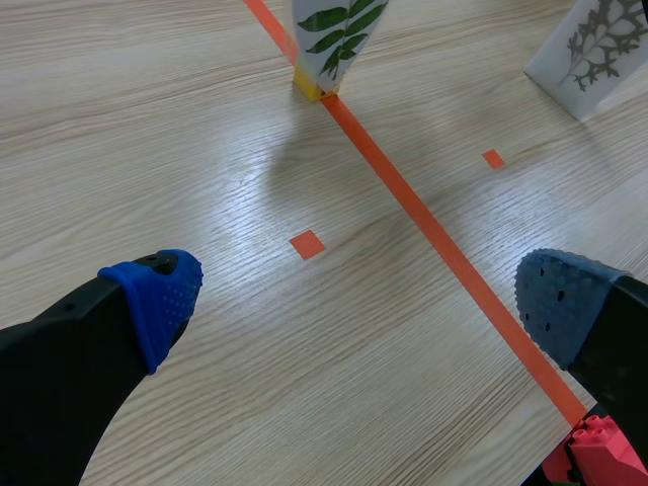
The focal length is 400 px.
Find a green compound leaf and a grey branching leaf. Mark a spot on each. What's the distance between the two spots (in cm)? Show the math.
Green compound leaf: pixel (325, 19), depth ≈ 28.1 cm
Grey branching leaf: pixel (594, 37), depth ≈ 39.3 cm
Gap in the image plane ≈ 27.3 cm
Depth gap = 39.3 − 28.1 = 11.2 cm
Distance = √(gap in the image plane² + depth gap²) = √(27.3² + 11.2²) = 29.5 cm
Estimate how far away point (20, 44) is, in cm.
32.7
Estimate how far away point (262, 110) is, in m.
0.348
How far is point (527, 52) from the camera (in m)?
0.475
